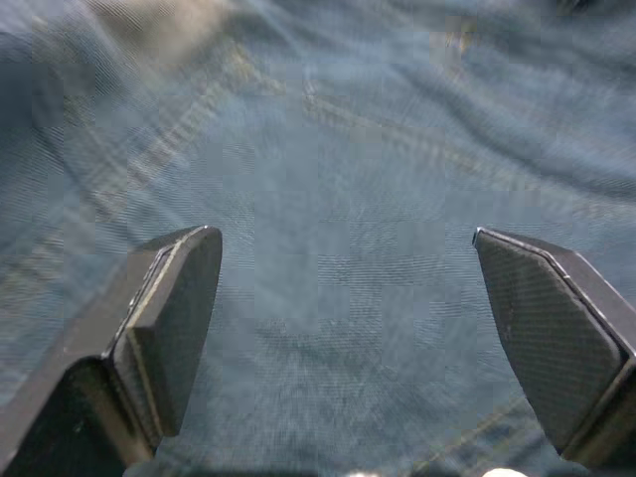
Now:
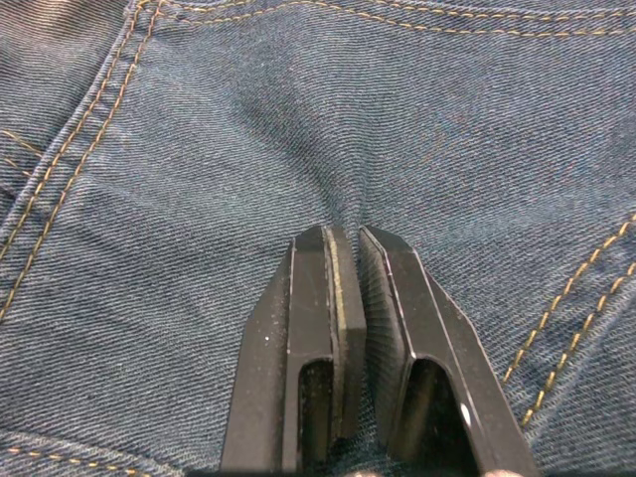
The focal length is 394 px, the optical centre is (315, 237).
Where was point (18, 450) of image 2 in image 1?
out of view
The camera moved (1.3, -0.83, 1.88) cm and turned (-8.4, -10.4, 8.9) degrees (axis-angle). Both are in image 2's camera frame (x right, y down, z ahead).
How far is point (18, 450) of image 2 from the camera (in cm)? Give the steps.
Match in image 1: out of view, so can't triangulate
Estimated depth ≈ 8.0 cm
